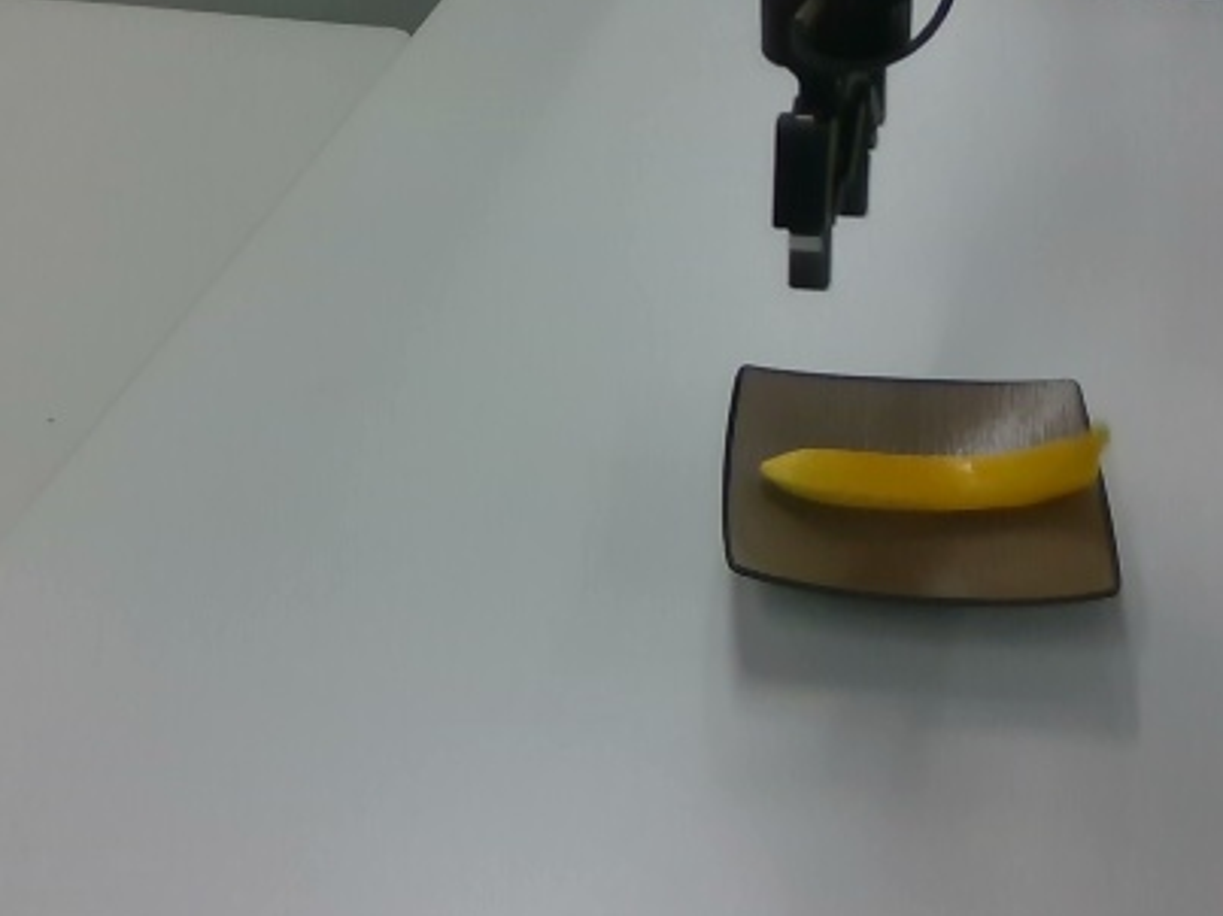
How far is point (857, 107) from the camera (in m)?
0.953
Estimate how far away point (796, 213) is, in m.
0.939
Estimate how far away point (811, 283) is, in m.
0.974
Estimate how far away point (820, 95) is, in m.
0.936
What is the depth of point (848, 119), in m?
0.953
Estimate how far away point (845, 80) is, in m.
0.938
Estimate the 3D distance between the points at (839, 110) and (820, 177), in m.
0.041
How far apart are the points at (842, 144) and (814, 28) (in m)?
0.067
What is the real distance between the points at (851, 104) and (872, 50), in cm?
3.8
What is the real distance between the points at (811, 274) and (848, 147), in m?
0.068
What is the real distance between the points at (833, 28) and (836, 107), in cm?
4.1
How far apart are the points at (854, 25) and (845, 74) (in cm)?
2.5
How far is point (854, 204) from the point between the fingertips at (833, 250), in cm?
4.4
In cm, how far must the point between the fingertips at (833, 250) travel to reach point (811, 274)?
5.6
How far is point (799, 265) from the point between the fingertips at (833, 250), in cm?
5.9
